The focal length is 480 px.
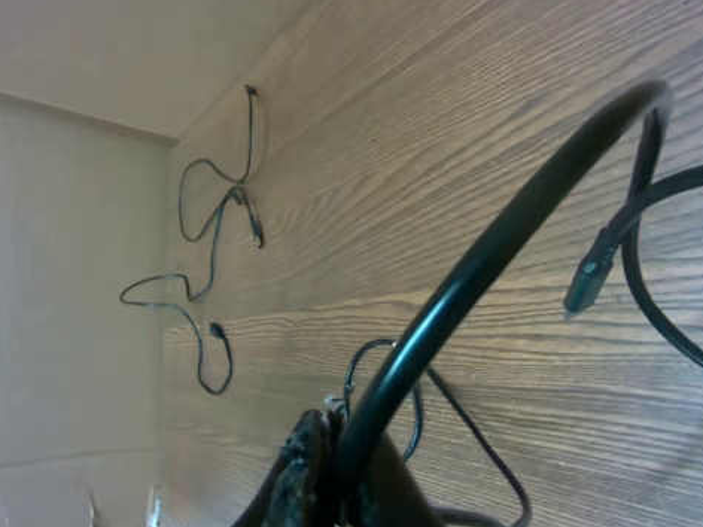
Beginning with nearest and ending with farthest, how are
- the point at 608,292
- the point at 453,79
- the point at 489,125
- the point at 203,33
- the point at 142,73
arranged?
the point at 608,292 → the point at 489,125 → the point at 453,79 → the point at 203,33 → the point at 142,73

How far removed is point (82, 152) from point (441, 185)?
2.622 ft

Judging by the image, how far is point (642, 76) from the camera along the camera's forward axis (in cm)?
26.9

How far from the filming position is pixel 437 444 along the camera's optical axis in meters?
0.371

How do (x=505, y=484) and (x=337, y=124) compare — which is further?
(x=337, y=124)

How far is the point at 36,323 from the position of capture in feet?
2.735

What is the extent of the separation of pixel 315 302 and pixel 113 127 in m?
0.684

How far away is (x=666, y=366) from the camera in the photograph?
0.819ft

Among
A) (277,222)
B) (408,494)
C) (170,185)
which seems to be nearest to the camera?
(408,494)

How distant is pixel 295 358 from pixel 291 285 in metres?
0.084

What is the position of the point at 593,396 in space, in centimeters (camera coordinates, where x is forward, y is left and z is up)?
(27.9, -14.0, -7.7)

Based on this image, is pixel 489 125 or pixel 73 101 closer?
pixel 489 125

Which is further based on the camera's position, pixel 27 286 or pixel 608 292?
pixel 27 286

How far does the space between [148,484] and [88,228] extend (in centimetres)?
49.3

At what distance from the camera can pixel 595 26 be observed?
29.4 cm

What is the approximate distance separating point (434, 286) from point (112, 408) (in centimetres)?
75.5

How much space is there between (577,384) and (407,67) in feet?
0.982

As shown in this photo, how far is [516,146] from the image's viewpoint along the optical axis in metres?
0.334

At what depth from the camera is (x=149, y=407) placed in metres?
0.928

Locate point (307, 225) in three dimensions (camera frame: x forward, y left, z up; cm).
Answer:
(54.7, 5.0, 4.3)

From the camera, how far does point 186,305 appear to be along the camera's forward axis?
0.856 metres

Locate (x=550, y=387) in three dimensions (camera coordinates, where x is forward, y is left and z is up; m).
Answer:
(0.301, -0.124, -0.078)

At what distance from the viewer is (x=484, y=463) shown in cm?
33.6
